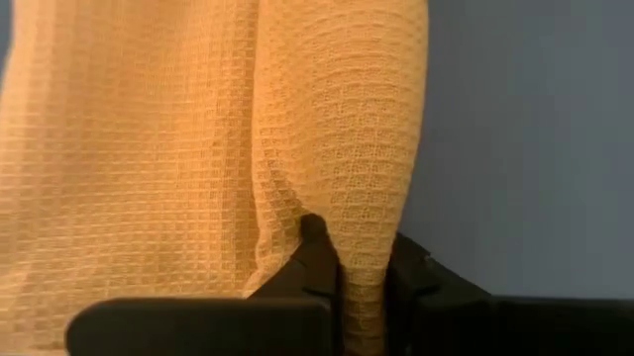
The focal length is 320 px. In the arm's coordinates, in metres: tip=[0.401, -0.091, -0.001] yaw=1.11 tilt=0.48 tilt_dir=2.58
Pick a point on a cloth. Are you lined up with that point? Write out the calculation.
Cloth: at (210, 118)
Going straight down, the gripper lands at: (348, 237)
Gap right in the image ≈ -0.049 m
Gap up in the image ≈ 0.043 m
Image right, in the arm's axes = (cos(yaw), sin(yaw)) = (cos(1.11), sin(1.11)) = (0.445, 0.896)
Image up, in the arm's axes = (-sin(yaw), cos(yaw)) = (-0.896, 0.445)
Move = gap right × image right + gap up × image up = -0.049 × (0.445, 0.896) + 0.043 × (-0.896, 0.445) = (-0.060, -0.025) m
Goal = tip + move = (0.401, -0.091) + (-0.060, -0.025) = (0.341, -0.116) m
Distance to move = √((-0.060)² + (-0.025)²) = 0.065 m
Lined up (within 0.02 m)? 0.065 ≥ 0.02, so no
